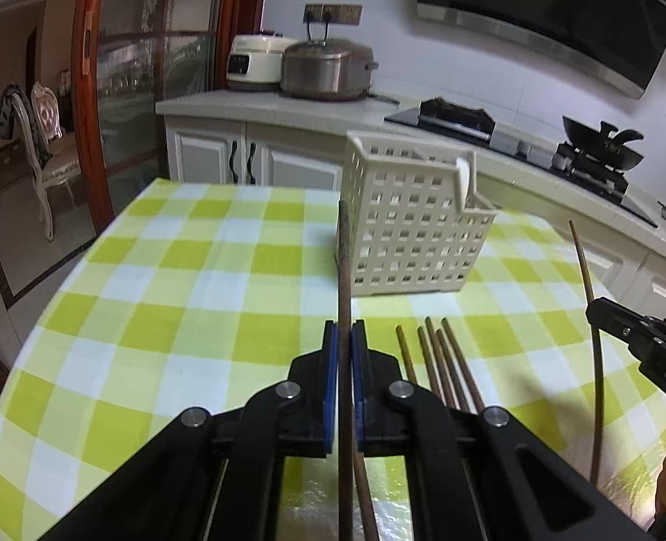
Which is the far one, the cream perforated basket at 411,232 or the steel pot at 327,71? the steel pot
does the camera sit more than 0.5 metres from the rice cooker at 255,59
Write 1 for yes and 0 for no. 1
Can you tell me whether the spot at 437,58 or the round table at 173,287 is closer to the camera? the round table at 173,287
Find the distance between the spot at 434,250 and the camera. A rough figure will do. 0.29 metres
How far does the camera sit from the spot at 404,216? A rough figure will do. 0.26 metres
need distance the cream perforated basket at 411,232 to the round table at 173,287
A rough figure will do. 0.25 metres
